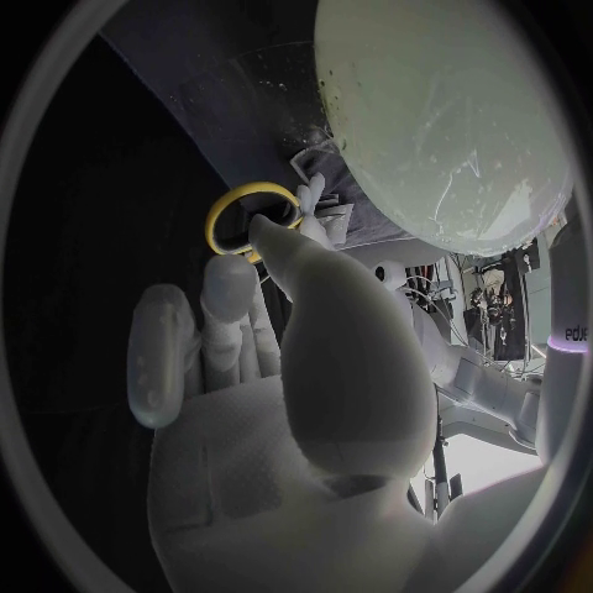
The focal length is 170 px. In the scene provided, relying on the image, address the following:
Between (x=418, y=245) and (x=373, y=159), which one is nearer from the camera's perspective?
(x=373, y=159)

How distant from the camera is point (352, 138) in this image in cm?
6.4

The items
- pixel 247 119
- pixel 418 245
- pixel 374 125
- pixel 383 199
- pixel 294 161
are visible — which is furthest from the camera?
pixel 418 245

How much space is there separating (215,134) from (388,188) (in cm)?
19.6

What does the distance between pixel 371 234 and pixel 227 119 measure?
0.382 metres

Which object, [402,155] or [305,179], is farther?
[305,179]

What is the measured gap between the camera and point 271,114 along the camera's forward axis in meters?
0.141

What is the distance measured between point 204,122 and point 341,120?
0.551 ft

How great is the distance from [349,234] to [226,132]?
0.339 meters

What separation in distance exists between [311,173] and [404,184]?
0.193 m

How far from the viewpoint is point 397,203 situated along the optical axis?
7.3cm

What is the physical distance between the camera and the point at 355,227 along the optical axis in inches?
14.79

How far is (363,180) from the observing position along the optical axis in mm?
80

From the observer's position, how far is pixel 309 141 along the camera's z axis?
0.575ft

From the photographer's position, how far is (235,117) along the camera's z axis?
0.138 meters

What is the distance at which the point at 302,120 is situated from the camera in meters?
0.150

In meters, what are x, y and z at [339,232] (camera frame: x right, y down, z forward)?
(0.114, -0.120, 0.380)

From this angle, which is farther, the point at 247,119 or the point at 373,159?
the point at 247,119

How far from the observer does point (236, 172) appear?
0.209m

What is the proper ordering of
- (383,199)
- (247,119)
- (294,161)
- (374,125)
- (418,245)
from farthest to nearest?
(418,245) > (294,161) > (247,119) > (383,199) > (374,125)

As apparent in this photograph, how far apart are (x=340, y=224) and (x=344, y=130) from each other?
11.65 inches

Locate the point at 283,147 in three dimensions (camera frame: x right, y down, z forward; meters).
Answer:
(-0.010, -0.152, 0.182)

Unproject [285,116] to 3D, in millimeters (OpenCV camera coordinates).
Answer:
(-6, -160, 145)
